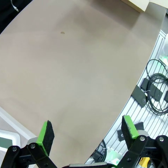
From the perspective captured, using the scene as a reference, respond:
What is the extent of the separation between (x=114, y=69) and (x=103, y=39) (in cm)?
13.0

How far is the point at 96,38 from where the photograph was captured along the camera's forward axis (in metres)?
0.484

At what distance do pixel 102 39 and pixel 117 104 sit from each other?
10.30 inches

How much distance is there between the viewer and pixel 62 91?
444mm

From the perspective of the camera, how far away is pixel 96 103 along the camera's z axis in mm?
454

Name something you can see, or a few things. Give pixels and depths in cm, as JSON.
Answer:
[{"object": "bare clock", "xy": [1, 140], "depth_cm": 34.7}]

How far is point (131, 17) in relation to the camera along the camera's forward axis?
52.1 cm

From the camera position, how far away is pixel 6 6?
0.419 m

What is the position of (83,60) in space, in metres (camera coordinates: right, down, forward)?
(0.000, -0.087, 0.467)

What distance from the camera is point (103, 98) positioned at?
458mm

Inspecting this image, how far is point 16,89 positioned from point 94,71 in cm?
29.6

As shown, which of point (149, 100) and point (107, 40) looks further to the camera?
point (149, 100)

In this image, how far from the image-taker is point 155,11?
1.809 ft

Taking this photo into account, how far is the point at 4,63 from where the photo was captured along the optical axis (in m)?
0.429

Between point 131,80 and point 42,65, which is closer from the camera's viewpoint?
point 42,65

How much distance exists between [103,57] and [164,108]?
0.497m

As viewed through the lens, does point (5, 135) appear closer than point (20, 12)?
Yes

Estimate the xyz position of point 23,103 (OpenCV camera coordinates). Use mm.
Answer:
(-219, 69, 422)
